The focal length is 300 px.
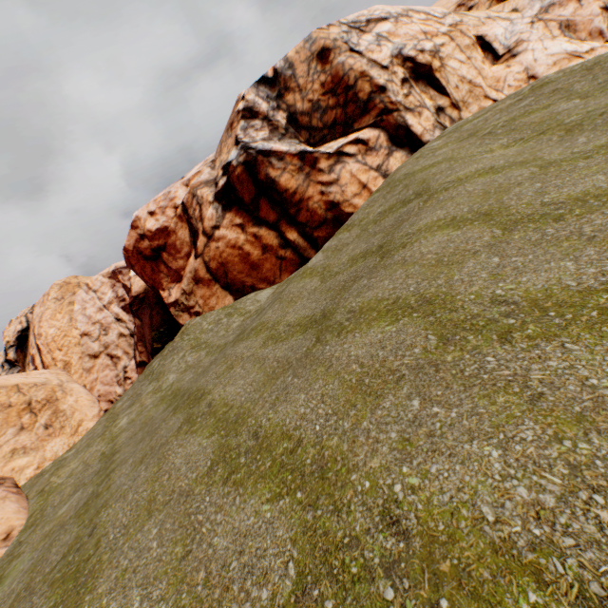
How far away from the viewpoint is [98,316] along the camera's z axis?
53594 mm

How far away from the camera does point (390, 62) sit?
62.2 feet

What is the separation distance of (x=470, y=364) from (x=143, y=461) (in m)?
7.85

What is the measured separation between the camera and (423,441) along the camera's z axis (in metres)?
3.02

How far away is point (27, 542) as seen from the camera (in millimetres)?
9734

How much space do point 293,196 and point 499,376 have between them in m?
18.1

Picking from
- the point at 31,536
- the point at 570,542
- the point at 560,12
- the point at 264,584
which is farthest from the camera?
the point at 560,12

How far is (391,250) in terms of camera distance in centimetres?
823

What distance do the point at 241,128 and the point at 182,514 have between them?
2300 centimetres

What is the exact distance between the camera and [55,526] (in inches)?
352

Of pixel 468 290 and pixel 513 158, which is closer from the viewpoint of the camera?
pixel 468 290

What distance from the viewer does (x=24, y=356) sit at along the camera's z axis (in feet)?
211

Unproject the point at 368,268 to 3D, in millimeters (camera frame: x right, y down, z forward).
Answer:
(1775, -986, 8414)

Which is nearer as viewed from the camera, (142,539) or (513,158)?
(142,539)

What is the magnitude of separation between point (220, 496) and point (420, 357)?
11.1ft

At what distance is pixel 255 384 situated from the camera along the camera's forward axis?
707cm

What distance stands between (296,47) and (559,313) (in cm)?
2474

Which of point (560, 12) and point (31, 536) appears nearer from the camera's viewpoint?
point (31, 536)

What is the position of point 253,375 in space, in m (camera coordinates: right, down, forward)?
(-1.27, 1.80, 7.61)

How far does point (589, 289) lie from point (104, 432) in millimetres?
20309

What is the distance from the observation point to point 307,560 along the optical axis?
2.69 metres

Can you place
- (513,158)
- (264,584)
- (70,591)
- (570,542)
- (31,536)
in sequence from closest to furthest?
1. (570,542)
2. (264,584)
3. (70,591)
4. (513,158)
5. (31,536)

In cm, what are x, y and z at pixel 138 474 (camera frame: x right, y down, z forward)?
(-380, 391, 697)
